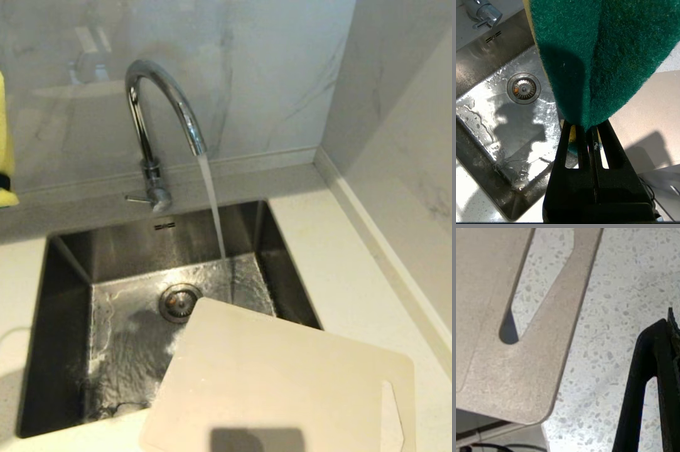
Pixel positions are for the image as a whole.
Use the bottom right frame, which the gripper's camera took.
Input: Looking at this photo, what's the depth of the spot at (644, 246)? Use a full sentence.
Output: The depth of the spot at (644, 246) is 314mm.
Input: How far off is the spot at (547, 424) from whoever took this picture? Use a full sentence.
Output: Measured from the camera, the spot at (547, 424) is 301mm away.
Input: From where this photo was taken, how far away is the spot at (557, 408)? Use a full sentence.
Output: The distance between the lens and the spot at (557, 408) is 302mm.
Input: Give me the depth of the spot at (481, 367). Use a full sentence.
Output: The spot at (481, 367) has a depth from the camera of 311mm.
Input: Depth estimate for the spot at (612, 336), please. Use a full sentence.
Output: The distance from the camera to the spot at (612, 336) is 304mm.
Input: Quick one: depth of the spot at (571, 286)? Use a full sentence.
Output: From the lens, the spot at (571, 286) is about 315mm away.
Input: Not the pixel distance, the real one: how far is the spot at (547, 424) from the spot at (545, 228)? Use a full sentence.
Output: In the real scene, the spot at (547, 424) and the spot at (545, 228) are separated by 130mm, point to point.
